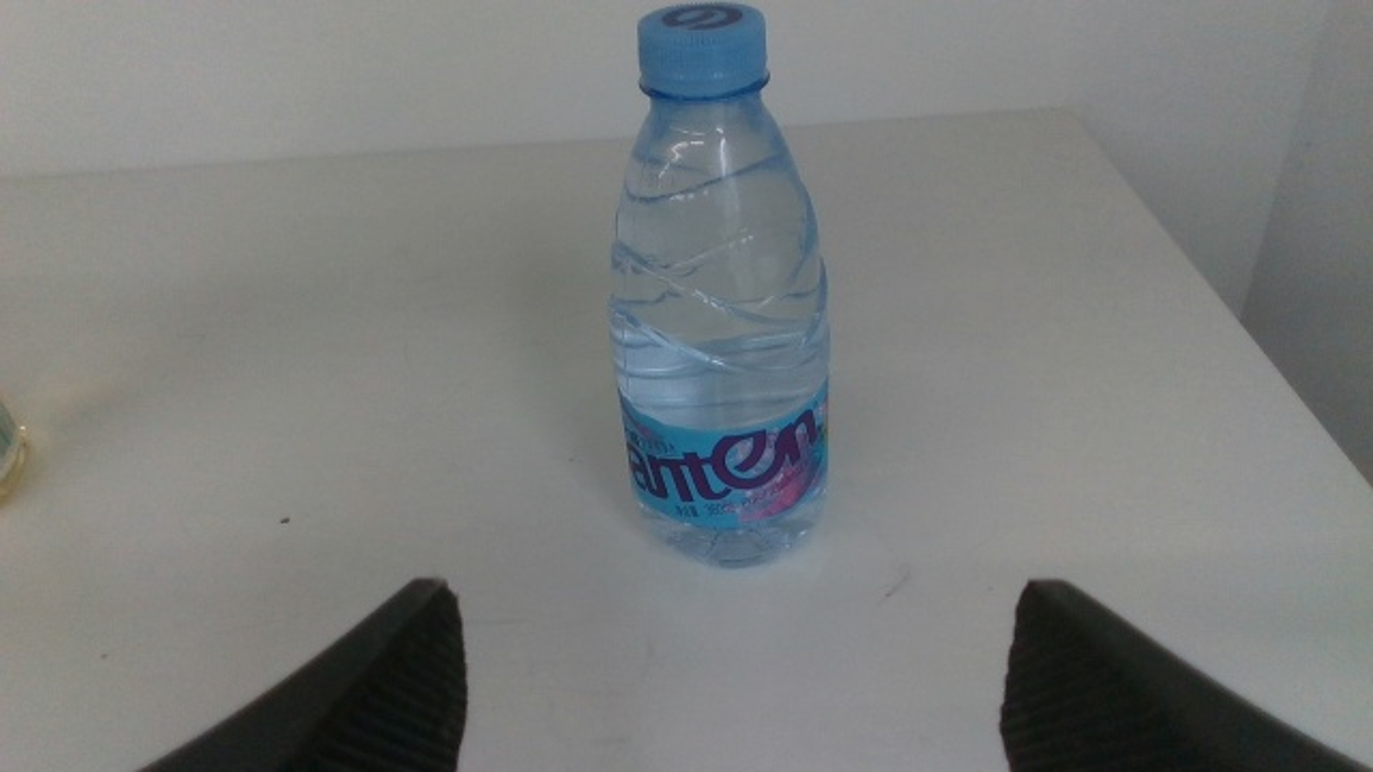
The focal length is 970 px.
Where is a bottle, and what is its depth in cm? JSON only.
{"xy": [717, 299], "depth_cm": 25.9}
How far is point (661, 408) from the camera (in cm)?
27.9
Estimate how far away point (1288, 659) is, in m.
0.279
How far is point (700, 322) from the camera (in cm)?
26.3
